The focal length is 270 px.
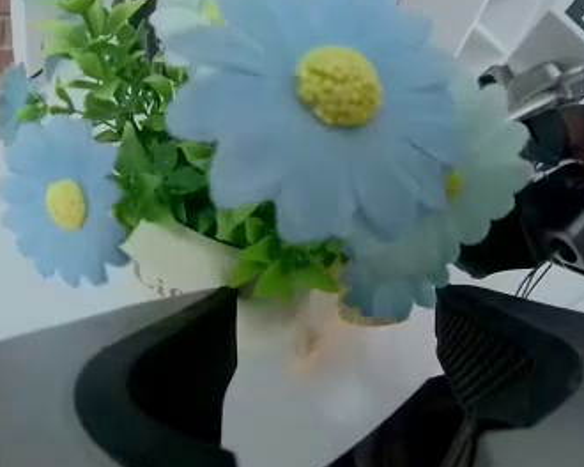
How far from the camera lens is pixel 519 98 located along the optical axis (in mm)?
94

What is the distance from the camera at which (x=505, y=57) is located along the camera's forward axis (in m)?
0.499

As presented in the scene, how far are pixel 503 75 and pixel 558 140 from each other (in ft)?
0.217

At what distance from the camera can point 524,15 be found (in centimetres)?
39.8

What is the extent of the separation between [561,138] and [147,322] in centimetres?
16.1

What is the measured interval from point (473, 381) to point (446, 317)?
0.071 feet

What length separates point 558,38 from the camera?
61 millimetres

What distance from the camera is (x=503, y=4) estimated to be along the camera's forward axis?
0.421m

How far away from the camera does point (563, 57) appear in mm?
65

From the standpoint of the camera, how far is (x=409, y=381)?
178 mm

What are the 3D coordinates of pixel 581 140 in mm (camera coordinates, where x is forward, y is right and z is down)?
(72, 128, -33)

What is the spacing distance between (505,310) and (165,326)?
8.1cm

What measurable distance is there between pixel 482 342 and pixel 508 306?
0.040 feet

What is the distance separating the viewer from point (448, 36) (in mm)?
420

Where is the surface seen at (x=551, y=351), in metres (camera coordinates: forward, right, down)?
(0.038, 0.048, 0.027)

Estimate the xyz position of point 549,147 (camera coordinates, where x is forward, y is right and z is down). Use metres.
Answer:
(0.075, 0.105, -0.029)

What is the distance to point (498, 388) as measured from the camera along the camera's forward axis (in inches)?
2.18

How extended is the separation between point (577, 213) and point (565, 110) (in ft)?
0.171
